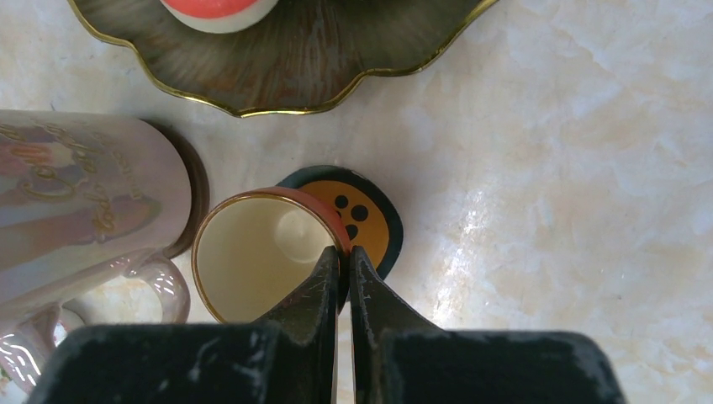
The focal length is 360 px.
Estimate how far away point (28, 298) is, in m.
0.128
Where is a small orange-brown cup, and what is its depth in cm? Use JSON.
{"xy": [268, 231], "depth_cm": 16.8}
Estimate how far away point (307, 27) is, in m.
0.180
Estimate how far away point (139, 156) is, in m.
0.182
